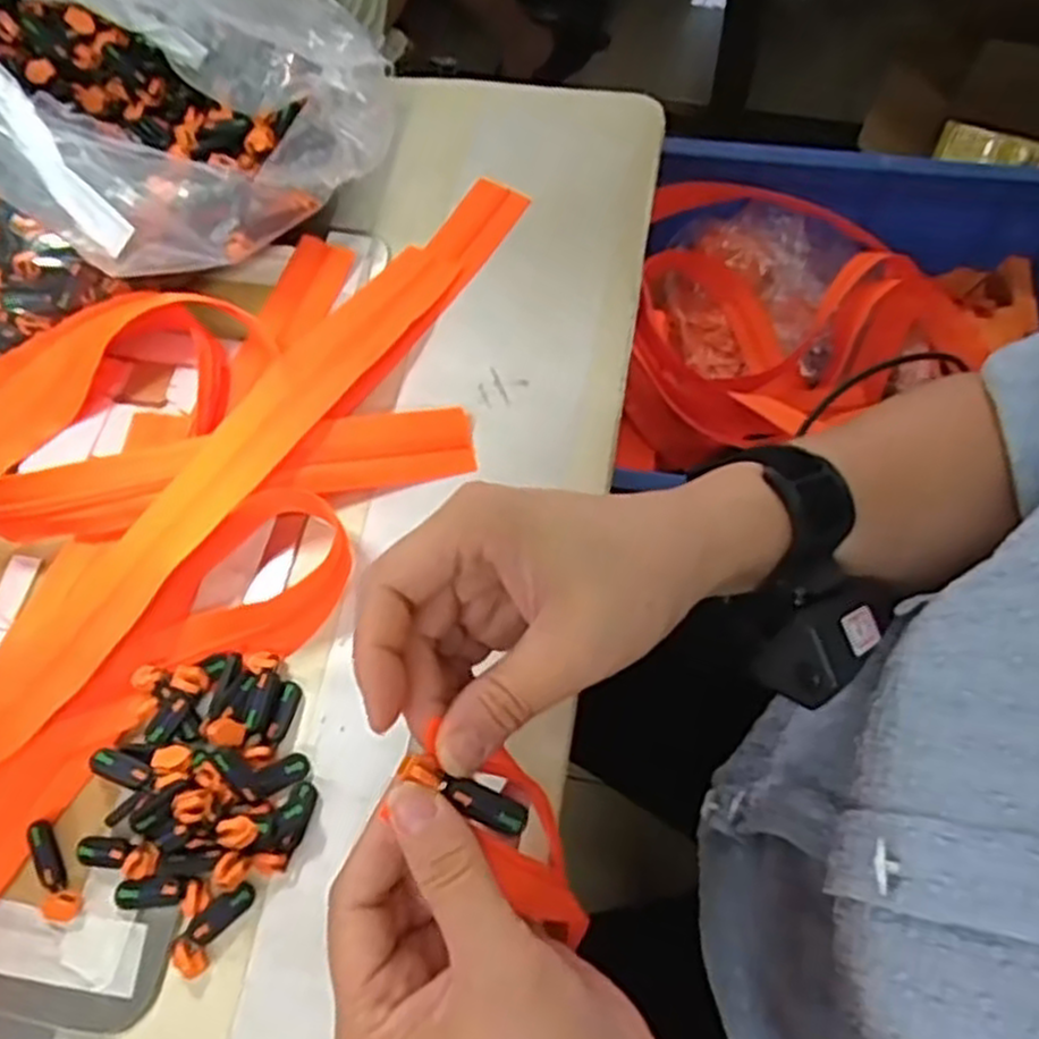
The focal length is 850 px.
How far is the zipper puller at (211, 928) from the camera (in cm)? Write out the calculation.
Edges: (246, 881), (180, 974)
Physical span ~ 4.2 cm
Span in the image = sqrt((246 - 180)**2 + (974 - 881)**2) = 114 px
Depth = focal length * physical span / span in the image = 850 * 4.2 / 114 = 31.3 cm
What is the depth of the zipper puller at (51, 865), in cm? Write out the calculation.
Edges: (43, 819), (65, 923)
Physical span ~ 4.1 cm
Span in the image = sqrt((65 - 43)**2 + (923 - 819)**2) = 106 px
Depth = focal length * physical span / span in the image = 850 * 4.1 / 106 = 32.9 cm
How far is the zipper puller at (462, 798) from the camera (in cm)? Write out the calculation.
Edges: (401, 764), (525, 826)
Physical span ~ 4.3 cm
Span in the image = sqrt((525 - 401)**2 + (826 - 764)**2) = 139 px
Depth = focal length * physical span / span in the image = 850 * 4.3 / 139 = 26.3 cm
